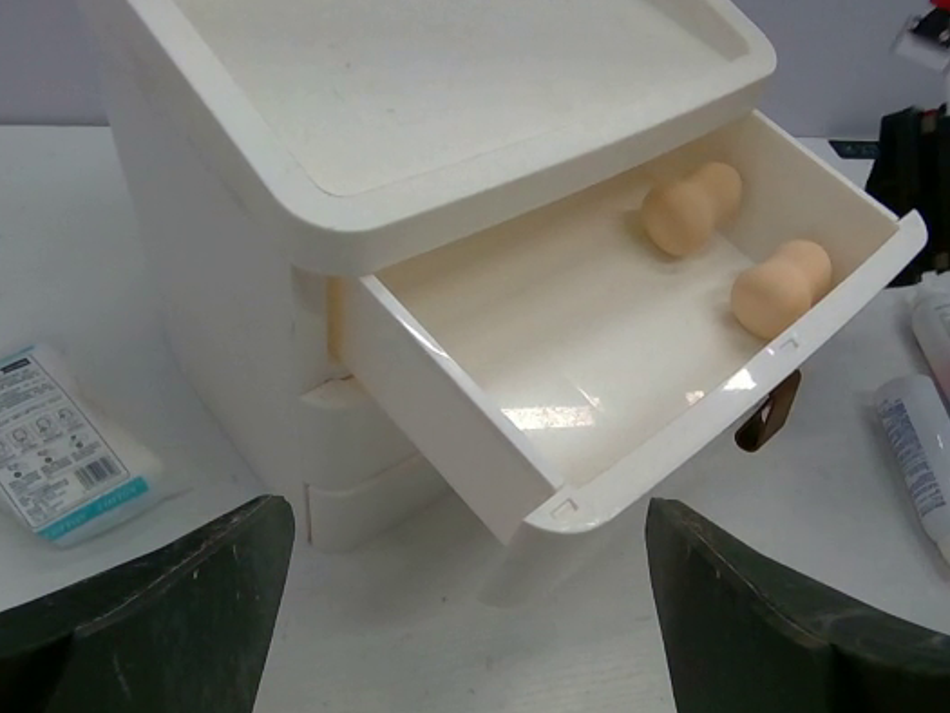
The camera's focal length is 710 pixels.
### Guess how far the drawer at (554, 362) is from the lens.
32.6 cm

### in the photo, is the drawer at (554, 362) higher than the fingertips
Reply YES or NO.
YES

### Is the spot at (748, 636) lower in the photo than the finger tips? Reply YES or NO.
YES

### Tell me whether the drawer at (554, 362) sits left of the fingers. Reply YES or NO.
NO

